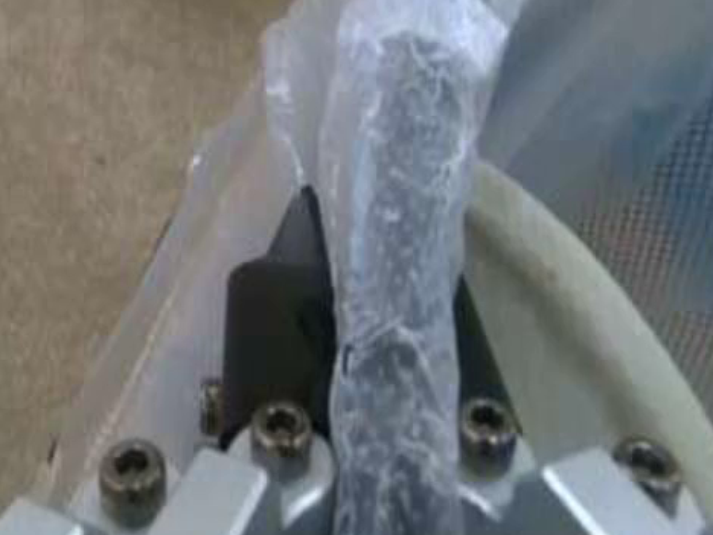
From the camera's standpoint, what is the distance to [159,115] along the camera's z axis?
640mm

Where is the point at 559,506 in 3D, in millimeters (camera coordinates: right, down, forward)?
(22, 19, 84)

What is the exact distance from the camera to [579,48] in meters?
0.169

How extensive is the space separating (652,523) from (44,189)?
0.543 meters

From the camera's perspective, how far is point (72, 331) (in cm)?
49.3

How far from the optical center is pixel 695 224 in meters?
0.219

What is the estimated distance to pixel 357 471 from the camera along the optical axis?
9.0cm

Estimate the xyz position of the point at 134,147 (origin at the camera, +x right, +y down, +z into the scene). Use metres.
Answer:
(-0.188, -0.077, 0.608)

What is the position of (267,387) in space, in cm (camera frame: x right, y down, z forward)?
(-1.3, 1.2, 10.2)

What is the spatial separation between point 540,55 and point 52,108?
0.523m

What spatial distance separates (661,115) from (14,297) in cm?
42.8

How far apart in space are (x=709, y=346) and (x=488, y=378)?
0.503 feet

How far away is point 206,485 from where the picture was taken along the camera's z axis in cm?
8.5

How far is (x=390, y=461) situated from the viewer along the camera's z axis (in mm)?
90

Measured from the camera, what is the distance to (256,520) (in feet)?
0.270

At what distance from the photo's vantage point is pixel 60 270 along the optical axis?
51.6 centimetres
